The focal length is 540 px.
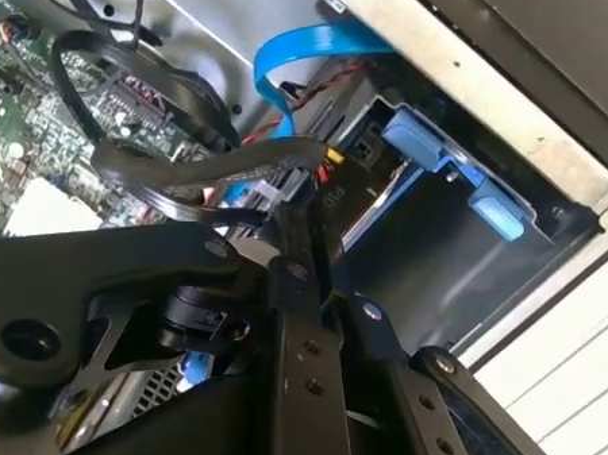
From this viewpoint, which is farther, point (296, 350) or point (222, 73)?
point (222, 73)

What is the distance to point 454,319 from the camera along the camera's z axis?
0.581 feet

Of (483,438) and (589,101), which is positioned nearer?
(483,438)

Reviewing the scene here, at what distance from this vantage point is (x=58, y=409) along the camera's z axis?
0.234 ft

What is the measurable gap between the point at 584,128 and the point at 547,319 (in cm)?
23.2

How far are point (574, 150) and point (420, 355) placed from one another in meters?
0.062

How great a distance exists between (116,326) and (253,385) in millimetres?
27

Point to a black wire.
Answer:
(176, 173)

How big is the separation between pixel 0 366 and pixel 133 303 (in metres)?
0.032

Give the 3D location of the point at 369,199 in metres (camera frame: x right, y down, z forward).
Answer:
(0.019, -0.008, 0.156)

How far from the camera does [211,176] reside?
0.137m

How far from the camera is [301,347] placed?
3.61 inches

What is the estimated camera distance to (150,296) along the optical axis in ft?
0.317

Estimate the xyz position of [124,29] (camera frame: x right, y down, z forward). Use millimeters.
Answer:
(-92, -101, 276)

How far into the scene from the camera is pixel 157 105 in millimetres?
281

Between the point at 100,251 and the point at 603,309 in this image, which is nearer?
the point at 100,251

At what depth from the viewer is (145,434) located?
7.1cm

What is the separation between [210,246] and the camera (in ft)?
0.363
